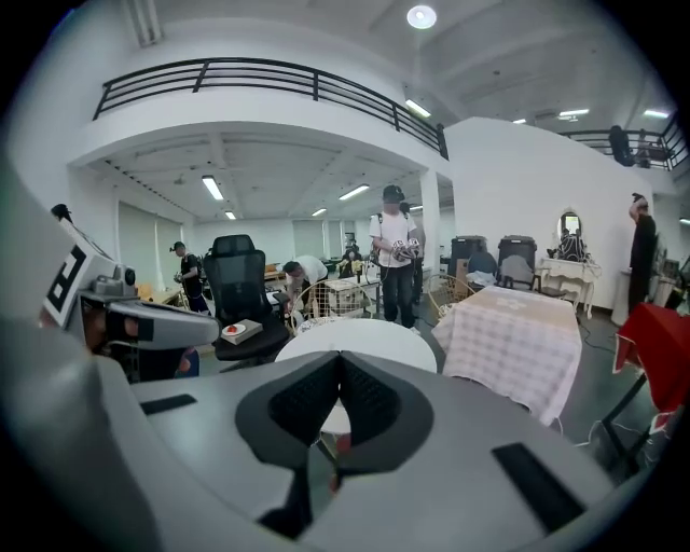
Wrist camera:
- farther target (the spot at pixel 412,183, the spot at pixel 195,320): the spot at pixel 412,183
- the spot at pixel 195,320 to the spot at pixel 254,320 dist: 132 cm
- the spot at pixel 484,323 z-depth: 60 cm
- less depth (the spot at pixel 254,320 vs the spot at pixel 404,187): the spot at pixel 254,320
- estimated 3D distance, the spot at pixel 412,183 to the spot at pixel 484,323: 435 cm
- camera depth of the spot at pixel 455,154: 268 cm
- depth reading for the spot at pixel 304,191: 417 cm
